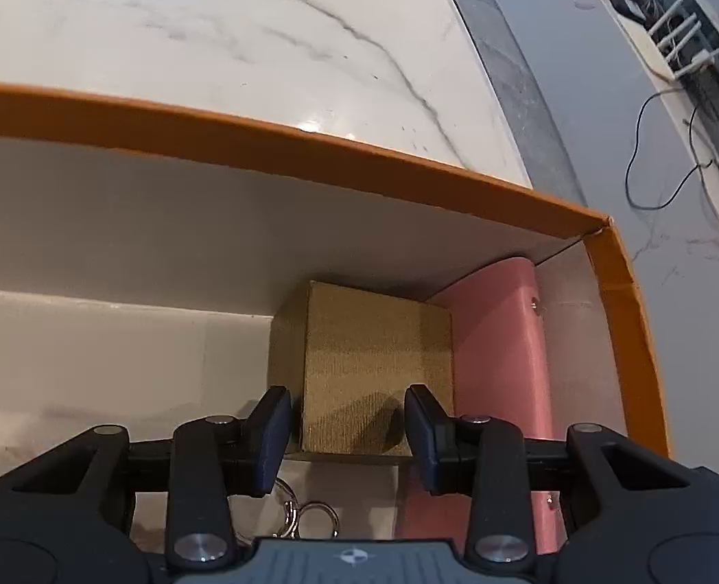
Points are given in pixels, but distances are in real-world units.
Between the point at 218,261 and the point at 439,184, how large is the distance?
75 mm

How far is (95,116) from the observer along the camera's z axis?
3.61 inches

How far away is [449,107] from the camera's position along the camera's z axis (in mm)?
342

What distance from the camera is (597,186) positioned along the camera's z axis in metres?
1.127

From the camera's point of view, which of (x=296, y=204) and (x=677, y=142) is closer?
(x=296, y=204)

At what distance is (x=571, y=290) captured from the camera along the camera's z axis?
17.1 cm

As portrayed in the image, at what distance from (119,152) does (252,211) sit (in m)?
0.041

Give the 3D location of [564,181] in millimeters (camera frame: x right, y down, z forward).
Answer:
(498, -264, 1152)

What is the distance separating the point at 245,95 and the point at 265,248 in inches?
5.65

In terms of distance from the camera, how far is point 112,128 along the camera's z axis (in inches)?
3.78

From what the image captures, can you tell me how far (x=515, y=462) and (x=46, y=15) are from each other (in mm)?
302

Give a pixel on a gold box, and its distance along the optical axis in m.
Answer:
(371, 361), 0.175 m

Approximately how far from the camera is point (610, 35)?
1.043 metres

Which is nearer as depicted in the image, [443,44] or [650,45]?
[443,44]

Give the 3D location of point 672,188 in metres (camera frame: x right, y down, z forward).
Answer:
(0.672, -0.216, 0.936)

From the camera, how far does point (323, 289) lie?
176mm

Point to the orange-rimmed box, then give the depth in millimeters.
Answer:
(213,134), 103 millimeters

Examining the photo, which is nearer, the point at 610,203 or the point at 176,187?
the point at 176,187

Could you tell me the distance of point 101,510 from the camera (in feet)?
0.213
